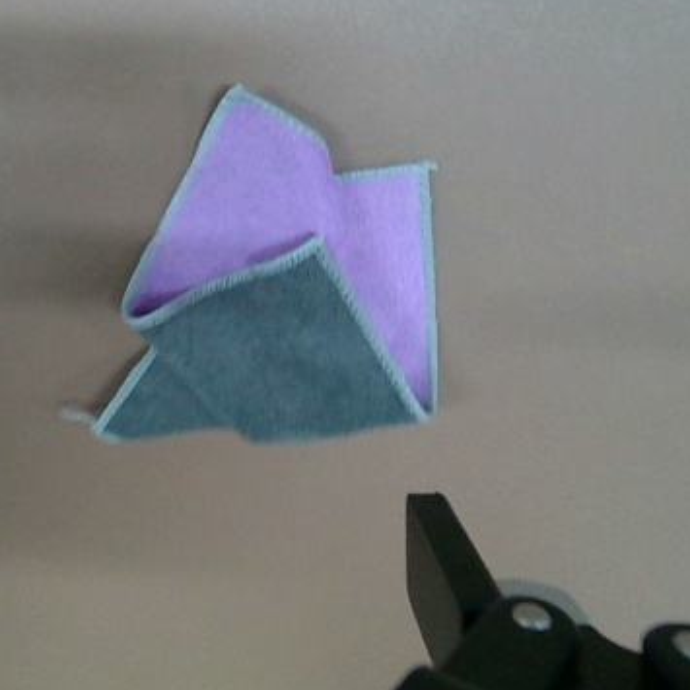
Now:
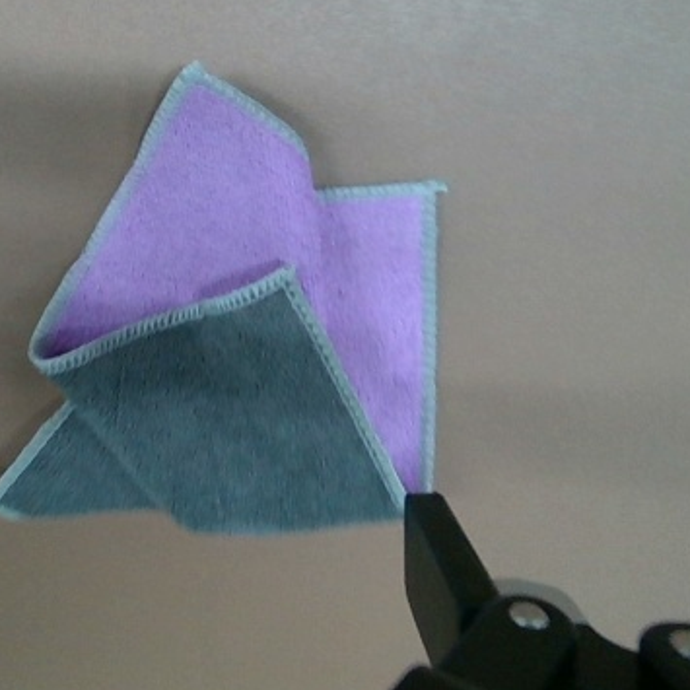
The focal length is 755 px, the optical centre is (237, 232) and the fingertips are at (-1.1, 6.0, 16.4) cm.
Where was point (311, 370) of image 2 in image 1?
[339, 314]
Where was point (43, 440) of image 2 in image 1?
[135, 379]
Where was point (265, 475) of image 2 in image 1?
[308, 395]
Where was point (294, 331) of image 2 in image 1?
[325, 285]
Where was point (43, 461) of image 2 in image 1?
[136, 396]
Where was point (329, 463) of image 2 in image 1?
[357, 383]
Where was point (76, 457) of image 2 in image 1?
[161, 391]
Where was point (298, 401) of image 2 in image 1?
[331, 338]
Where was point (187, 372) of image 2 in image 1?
[243, 321]
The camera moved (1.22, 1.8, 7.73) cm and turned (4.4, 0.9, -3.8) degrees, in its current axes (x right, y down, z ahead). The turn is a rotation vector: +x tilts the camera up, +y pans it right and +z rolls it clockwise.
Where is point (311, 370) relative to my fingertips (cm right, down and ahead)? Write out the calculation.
Same point in image 1: (339, 314)
Lens distortion: small
With the camera's turn undone = (339, 314) rotated by (-4.4, -0.9, 3.8) degrees = (320, 379)
Shift in x = 320 − 311 = 9 px, too small to triangulate
Depth by eye ≈ 26.1 cm
Right of the camera = (x − centre x) × depth / focal length = (311 − 237) × 26.1 / 755 = 2.6 cm
Down from the camera = (y − centre y) × depth / focal length = (370 − 232) × 26.1 / 755 = 4.8 cm
Offset = (right, down, depth) − fingertips = (2.6, 4.8, 26.1) − (-1.1, 6.0, 16.4) = (3.7, -1.2, 9.7) cm
Would closing now pinch that exact spot? no
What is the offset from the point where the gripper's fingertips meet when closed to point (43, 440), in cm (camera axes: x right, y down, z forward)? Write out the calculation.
Same point in image 1: (135, 379)
Lens distortion: small
With the camera's turn undone = (135, 379) rotated by (-4.4, -0.9, 3.8) degrees = (109, 433)
Shift in x = 109 − 43 = 66 px
Pixels from centre = 109 − 237 = -128 px
Depth = (focal length × move right − pixels from centre × move ahead) / shift = (755 × 1.22 − (-128) × 7.73) / 66 = (921.1 − (-989.44)) / 66 = 1910.54 / 66 = 28.9 cm
Right of the camera = (x − centre x) × depth / focal length = (43 − 237) × 28.9 / 755 = -7.4 cm
Down from the camera = (y − centre y) × depth / focal length = (440 − 232) × 28.9 / 755 = 8.0 cm
Offset = (right, down, depth) − fingertips = (-7.4, 8.0, 28.9) − (-1.1, 6.0, 16.4) = (-6.3, 2.0, 12.5) cm
Would closing now pinch that exact spot? no
